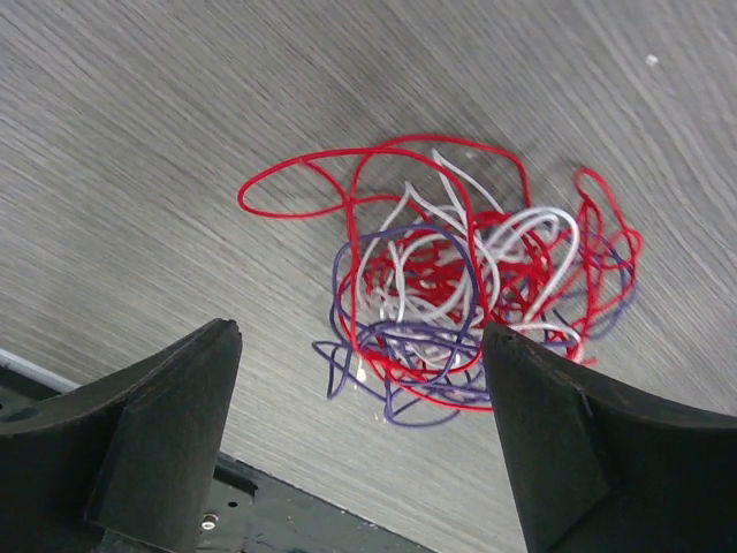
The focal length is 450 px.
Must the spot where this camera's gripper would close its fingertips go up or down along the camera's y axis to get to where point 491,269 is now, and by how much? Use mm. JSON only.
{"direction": "up", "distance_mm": 22}

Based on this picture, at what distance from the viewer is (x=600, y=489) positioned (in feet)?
0.253

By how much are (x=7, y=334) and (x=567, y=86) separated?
26.8 cm

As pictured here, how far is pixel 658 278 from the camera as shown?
22.0cm

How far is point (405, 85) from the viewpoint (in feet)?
0.540

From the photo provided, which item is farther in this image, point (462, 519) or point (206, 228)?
point (462, 519)

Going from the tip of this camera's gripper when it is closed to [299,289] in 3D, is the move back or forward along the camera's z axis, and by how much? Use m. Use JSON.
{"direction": "forward", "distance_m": 0.060}

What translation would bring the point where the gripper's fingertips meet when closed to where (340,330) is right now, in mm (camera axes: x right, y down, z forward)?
(-11, 7, 74)

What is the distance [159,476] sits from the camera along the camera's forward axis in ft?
0.307

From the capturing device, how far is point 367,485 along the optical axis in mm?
294

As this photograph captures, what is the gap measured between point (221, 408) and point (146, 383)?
0.044 m

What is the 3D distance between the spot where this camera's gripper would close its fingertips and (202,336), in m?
0.049

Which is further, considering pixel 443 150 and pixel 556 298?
pixel 556 298

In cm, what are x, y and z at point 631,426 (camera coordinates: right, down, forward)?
(4.0, 2.3, 6.9)

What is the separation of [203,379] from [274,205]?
0.088m

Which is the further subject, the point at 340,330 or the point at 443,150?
the point at 340,330

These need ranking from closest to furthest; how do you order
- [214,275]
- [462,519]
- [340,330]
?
1. [214,275]
2. [340,330]
3. [462,519]

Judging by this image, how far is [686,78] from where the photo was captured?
0.170 m

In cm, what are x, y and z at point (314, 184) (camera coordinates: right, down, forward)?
(-2.2, -3.8, 18.3)

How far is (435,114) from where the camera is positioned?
0.561 ft

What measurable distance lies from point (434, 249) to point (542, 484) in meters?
0.112

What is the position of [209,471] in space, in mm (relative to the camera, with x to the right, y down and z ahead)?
(-44, 53, 122)

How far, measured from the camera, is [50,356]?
8.67 inches

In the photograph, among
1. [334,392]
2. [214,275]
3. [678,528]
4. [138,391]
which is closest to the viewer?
[678,528]

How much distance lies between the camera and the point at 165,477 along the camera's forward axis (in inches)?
3.80

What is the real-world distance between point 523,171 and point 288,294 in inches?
4.55
